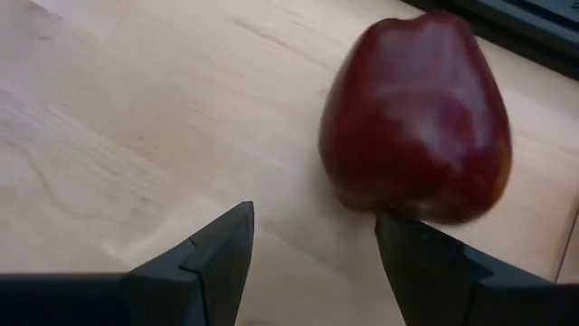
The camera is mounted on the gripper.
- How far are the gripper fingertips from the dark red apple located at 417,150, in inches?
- 1.6in
